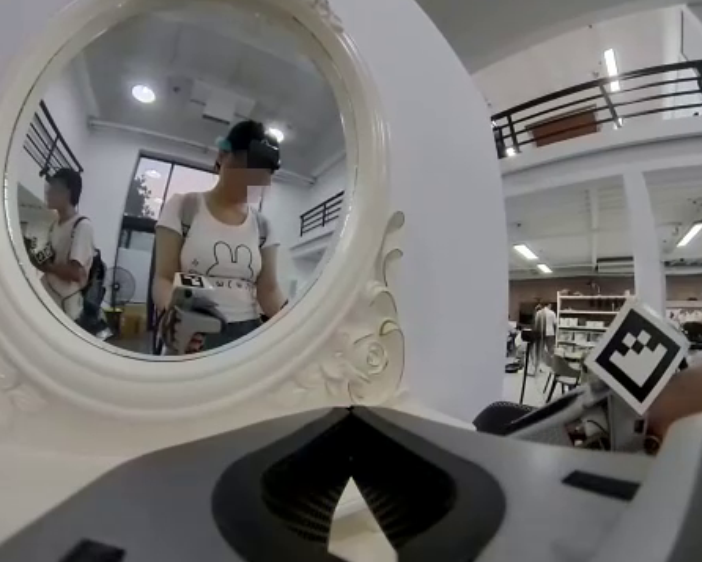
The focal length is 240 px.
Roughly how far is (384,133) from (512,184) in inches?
127.67

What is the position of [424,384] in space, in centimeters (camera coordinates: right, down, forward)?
(15.5, 22.0, 46.8)

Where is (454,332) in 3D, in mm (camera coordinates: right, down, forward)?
(254, 128, 552)

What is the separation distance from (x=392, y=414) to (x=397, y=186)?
414 mm

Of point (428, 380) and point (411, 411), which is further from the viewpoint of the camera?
point (428, 380)

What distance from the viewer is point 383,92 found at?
422mm

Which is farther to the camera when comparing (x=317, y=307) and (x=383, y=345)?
(x=383, y=345)

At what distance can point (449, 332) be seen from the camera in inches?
21.19

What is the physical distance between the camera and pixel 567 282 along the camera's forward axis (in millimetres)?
4828

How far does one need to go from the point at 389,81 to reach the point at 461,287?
20.72 inches

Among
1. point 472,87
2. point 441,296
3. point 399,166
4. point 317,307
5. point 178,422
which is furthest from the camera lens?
point 472,87

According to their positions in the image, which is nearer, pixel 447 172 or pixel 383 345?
pixel 383 345

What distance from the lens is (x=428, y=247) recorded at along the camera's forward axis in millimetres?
488

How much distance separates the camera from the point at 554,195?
7.980 ft

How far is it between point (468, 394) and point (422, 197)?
556mm

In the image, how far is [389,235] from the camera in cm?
36.3

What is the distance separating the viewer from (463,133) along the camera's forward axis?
68.0 centimetres

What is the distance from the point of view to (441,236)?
524mm

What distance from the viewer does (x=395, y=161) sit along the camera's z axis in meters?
0.429

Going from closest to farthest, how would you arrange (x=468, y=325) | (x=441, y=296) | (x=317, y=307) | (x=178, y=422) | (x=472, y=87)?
(x=178, y=422) < (x=317, y=307) < (x=441, y=296) < (x=468, y=325) < (x=472, y=87)

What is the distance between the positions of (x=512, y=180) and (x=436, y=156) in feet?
9.919

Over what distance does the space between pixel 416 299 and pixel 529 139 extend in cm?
369.9

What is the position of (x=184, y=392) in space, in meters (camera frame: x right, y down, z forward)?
(-0.152, 0.102, 0.179)
